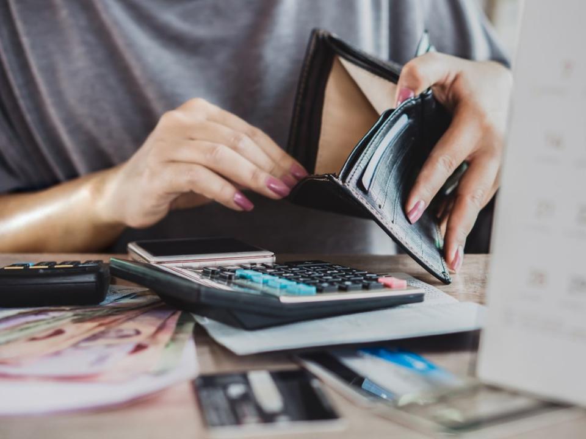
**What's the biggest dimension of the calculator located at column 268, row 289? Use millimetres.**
approximately 167 millimetres

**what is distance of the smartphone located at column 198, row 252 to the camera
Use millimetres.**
approximately 580 millimetres

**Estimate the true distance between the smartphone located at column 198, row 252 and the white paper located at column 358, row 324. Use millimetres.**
approximately 175 millimetres

